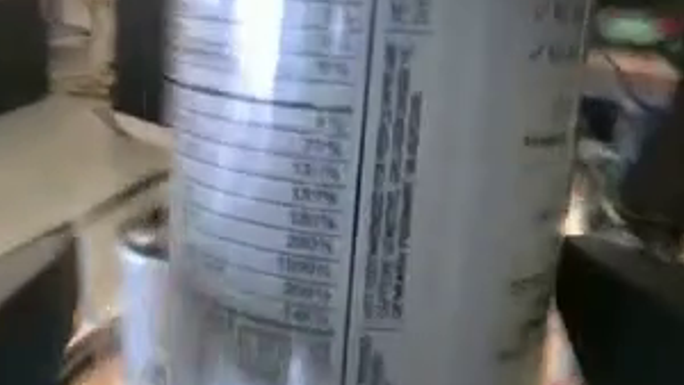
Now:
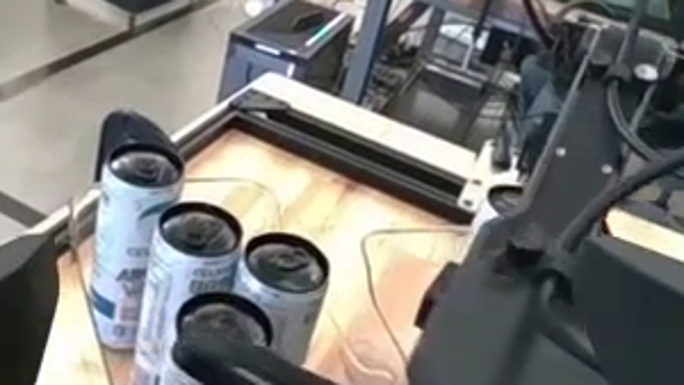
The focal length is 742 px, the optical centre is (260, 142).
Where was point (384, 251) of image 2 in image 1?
hidden
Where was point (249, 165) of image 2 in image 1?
hidden
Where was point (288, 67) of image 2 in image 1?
hidden
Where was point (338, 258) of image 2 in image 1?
hidden
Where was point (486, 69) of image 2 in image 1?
hidden
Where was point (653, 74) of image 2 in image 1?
moved
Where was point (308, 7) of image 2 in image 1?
hidden
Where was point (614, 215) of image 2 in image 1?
out of view
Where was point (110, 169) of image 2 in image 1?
[123, 243]
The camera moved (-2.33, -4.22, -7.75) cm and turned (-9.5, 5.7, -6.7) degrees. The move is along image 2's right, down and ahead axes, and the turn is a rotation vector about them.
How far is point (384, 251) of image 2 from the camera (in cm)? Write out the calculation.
In image 1: hidden, so can't triangulate
Depth by eye ≈ 74.8 cm
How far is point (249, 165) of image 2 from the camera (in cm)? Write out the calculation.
In image 1: hidden, so can't triangulate
Depth by eye ≈ 84.3 cm
